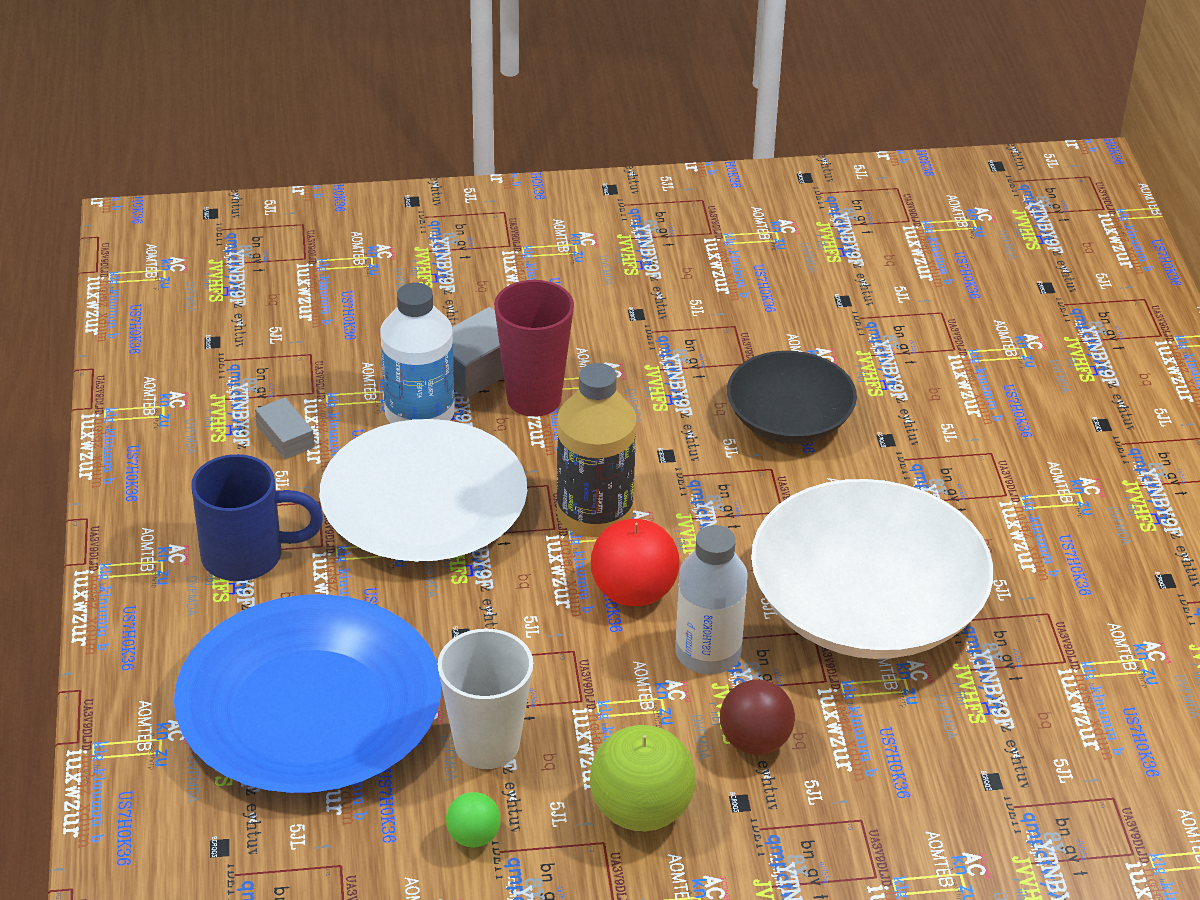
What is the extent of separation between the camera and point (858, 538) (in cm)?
204.6

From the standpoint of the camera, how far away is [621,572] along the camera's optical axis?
1.961 m

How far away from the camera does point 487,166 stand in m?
3.396

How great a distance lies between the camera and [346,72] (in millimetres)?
3748

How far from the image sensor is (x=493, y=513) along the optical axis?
2066 mm

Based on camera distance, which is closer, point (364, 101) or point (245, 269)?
point (245, 269)

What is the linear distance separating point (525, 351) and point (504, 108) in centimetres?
163.1

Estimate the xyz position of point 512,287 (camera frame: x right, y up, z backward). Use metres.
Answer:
(-0.075, 0.139, -2.135)

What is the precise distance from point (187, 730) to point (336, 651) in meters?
0.143

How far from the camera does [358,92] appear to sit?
146.05 inches

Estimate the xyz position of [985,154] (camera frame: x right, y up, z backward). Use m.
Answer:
(0.382, 0.293, -2.471)

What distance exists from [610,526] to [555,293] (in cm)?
25.0

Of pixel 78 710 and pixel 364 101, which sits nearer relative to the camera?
pixel 78 710

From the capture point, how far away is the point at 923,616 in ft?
6.541

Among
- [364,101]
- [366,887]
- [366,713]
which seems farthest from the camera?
[364,101]

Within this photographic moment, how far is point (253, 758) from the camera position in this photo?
186.9 cm

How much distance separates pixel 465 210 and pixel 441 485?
38.9 centimetres

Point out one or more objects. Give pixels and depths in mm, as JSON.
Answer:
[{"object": "plate", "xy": [423, 490], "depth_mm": 2093}]
